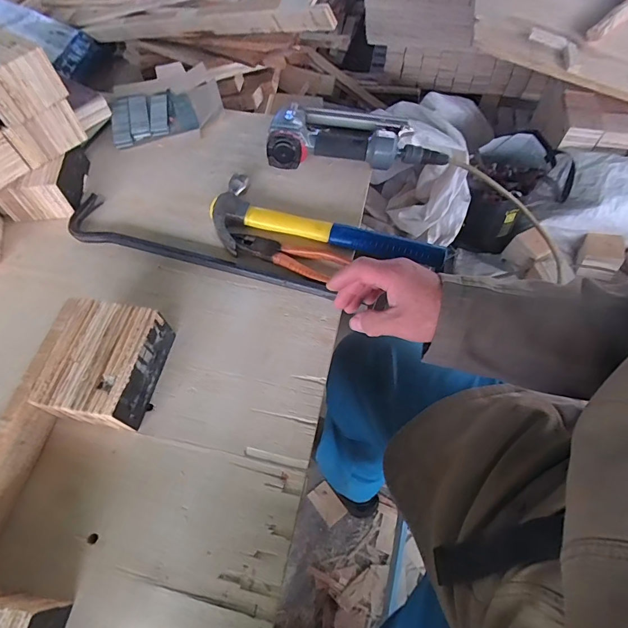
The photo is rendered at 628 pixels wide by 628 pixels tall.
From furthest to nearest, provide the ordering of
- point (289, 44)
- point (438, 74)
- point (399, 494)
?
point (438, 74) > point (289, 44) > point (399, 494)

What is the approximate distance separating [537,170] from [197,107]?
97.0cm

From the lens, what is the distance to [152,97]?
0.71 meters

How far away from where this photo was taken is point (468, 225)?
42.64 inches

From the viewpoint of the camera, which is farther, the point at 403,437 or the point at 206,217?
the point at 206,217

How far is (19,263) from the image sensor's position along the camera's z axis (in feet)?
1.75

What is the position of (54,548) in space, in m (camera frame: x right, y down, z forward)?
(-0.244, 0.220, 0.364)

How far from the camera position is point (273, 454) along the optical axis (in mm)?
410

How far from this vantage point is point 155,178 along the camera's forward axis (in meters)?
0.61

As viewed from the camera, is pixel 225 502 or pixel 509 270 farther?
pixel 509 270

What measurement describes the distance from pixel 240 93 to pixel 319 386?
36.29 inches

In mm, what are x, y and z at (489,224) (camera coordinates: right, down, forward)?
(489, -250, 1082)

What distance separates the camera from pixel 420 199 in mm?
1076

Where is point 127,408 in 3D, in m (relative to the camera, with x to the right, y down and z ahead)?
(-0.189, 0.096, 0.393)

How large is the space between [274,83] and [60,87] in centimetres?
70.6

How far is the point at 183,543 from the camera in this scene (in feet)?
1.21

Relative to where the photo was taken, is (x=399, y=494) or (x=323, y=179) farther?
(x=323, y=179)

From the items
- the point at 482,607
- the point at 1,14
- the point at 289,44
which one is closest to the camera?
the point at 482,607

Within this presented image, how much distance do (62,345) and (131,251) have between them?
18.0cm

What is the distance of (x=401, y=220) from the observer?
105.9 centimetres

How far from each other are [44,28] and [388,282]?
1414 millimetres

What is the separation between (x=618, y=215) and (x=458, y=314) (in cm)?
104.0

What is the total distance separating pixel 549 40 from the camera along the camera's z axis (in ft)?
3.37
